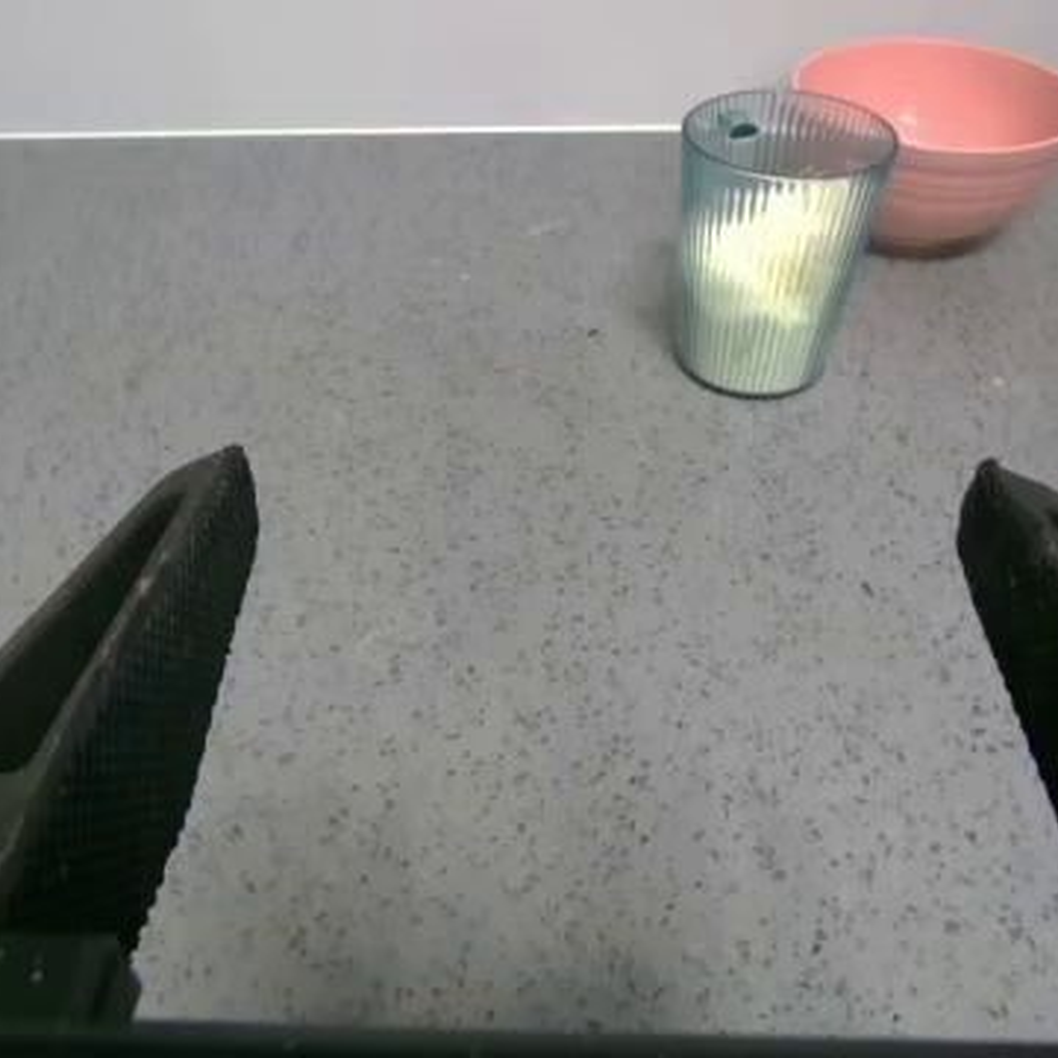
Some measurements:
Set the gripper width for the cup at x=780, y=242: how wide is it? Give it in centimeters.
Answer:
The real-world width of the cup at x=780, y=242 is close to 7.3 centimeters.
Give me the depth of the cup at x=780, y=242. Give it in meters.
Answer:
The camera is separated from the cup at x=780, y=242 by 0.367 meters.
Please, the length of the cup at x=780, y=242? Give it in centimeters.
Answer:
End to end, the cup at x=780, y=242 spans about 13.1 centimeters.
